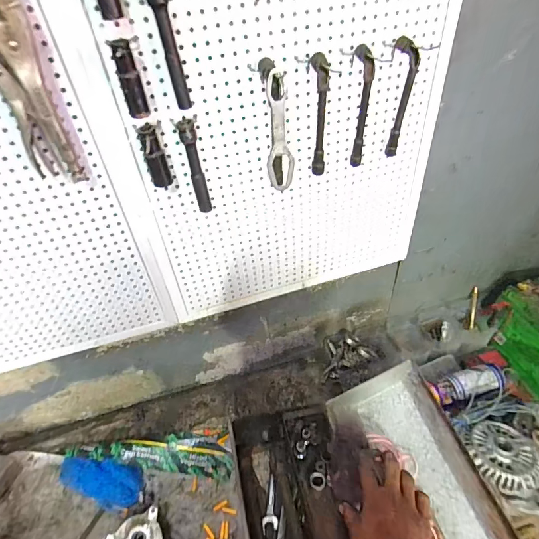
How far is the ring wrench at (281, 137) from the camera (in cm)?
50.0
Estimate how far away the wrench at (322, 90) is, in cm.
52.5
